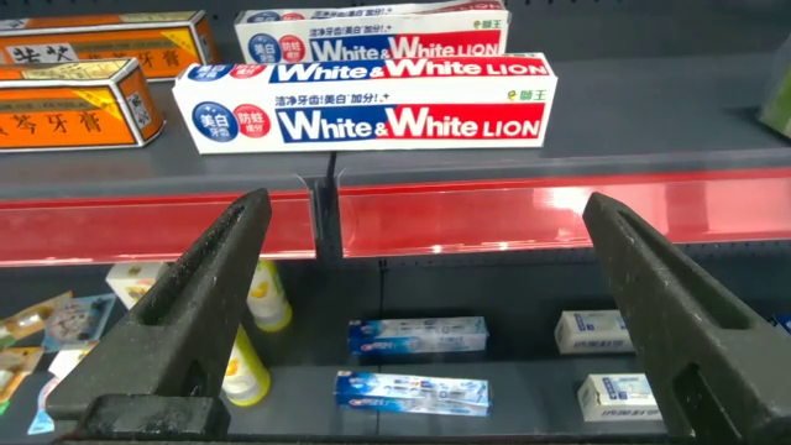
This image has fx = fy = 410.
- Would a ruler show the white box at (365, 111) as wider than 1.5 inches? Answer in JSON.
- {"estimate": true}
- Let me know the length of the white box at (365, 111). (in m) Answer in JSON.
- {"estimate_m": 0.208}
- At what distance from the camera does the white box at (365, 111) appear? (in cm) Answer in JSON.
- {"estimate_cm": 22.6}
